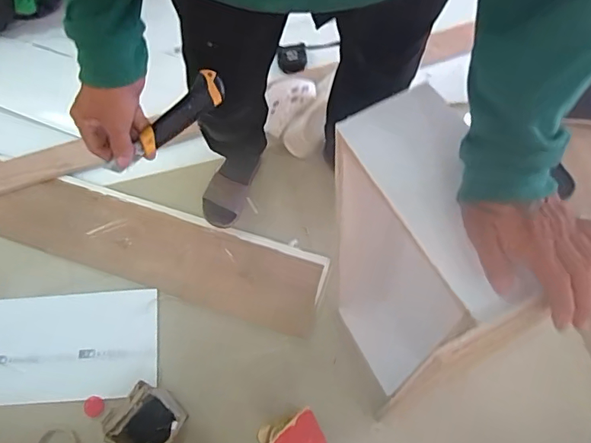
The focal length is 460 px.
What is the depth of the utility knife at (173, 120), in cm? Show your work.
Edge pixels: (217, 74), (133, 160)
Physical size parallel to the image plane: about 14.9 cm
Size in pixels = sqrt((217 - 133)^2 + (160 - 74)^2) = 120 px
Distance = focal length * physical size / size in pixels = 460 * 14.9 / 120 = 57.1 cm
